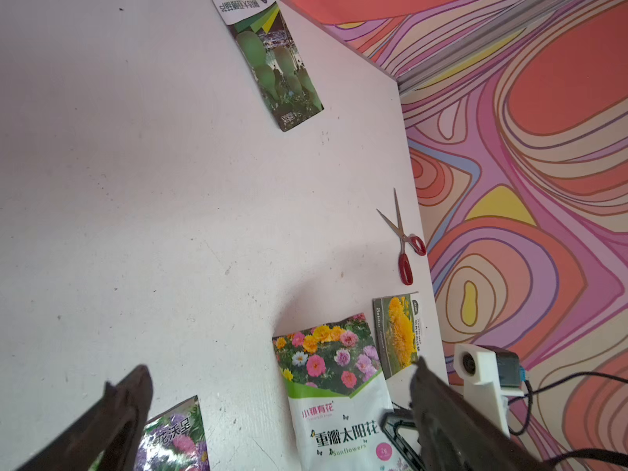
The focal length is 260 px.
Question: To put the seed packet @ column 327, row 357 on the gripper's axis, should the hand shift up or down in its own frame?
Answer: Down

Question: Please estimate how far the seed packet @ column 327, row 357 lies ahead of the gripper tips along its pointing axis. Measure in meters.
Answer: 0.129 meters

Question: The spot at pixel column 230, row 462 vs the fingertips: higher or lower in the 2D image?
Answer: Lower

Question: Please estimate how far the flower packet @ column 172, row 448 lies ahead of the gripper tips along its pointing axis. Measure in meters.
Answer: 0.051 meters

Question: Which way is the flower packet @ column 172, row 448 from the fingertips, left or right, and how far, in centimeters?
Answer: Left 8.3 centimeters

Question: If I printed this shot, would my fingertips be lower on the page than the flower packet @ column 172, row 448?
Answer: No

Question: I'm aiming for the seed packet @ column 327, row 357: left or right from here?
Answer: Right

